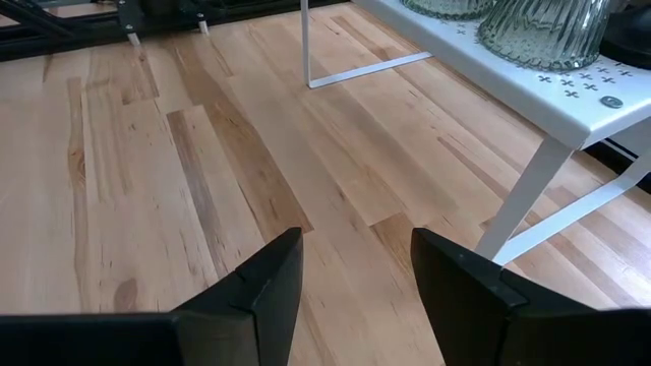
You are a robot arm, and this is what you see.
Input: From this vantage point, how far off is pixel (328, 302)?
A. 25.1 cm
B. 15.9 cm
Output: A
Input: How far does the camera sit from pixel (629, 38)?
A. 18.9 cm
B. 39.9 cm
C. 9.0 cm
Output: A
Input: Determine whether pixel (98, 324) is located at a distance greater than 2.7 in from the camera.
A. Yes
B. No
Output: B
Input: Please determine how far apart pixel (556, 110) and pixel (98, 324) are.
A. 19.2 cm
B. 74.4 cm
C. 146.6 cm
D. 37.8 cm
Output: A
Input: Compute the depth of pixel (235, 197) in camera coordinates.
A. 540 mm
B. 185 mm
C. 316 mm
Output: C
